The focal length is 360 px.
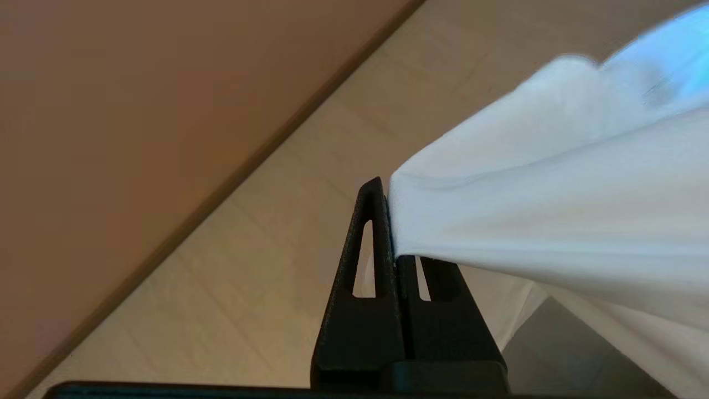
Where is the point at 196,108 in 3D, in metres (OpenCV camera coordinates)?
(-0.322, -0.193, 0.700)

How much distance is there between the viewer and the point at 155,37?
565 mm

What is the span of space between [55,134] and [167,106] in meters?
0.18

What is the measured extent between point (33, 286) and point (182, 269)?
0.955 ft

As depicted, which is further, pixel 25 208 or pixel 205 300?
pixel 205 300

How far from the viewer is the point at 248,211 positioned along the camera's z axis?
930 mm

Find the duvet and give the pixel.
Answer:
[554,210]

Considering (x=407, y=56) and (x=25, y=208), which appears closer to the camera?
(x=25, y=208)

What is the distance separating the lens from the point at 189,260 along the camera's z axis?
913 mm

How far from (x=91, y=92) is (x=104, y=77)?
0.102ft

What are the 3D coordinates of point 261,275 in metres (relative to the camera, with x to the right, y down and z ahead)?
(-0.240, 0.168, 0.873)

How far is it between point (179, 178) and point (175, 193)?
4.0cm

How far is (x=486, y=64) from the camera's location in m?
0.94

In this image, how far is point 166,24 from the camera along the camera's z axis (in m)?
0.56

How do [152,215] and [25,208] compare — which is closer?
[25,208]

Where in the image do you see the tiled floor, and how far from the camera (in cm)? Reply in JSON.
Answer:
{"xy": [249, 249], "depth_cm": 89.7}

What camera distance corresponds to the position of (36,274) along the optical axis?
0.67 metres

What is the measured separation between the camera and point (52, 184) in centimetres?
58.5

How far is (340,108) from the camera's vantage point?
975 mm
